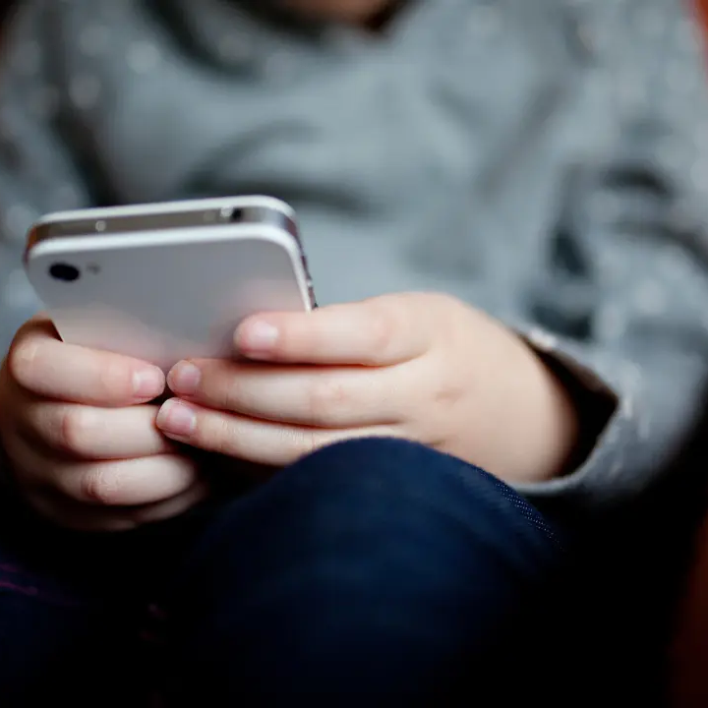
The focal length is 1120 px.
Query: Is it the point at (x=693, y=387) or the point at (x=88, y=338) that's farther from the camera?
a. the point at (x=693, y=387)
b. the point at (x=88, y=338)
Result: a. the point at (x=693, y=387)
Query: If you measured straight from the point at (x=88, y=338) to the white smartphone located at (x=167, y=274) with a ruler, what would you get?
a. 0.059m
b. 0.021m
c. 0.036m
d. 0.097m
Result: c. 0.036m
Query: Compute the depth of the white smartphone in camera coordinates.
a. 0.140m
b. 0.237m
Result: b. 0.237m
Query: What is the Euclidean distance between the point at (x=427, y=359) and the point at (x=693, y=387)?
a. 0.066m
b. 0.220m
c. 0.120m
d. 0.402m
Result: c. 0.120m
Query: i need the depth for the point at (x=427, y=359)
a. 0.138m
b. 0.268m
Result: b. 0.268m
Query: If I'm looking through this camera, how far away is the point at (x=81, y=404)?
a. 0.085m
b. 0.263m
c. 0.123m
d. 0.180m
Result: b. 0.263m
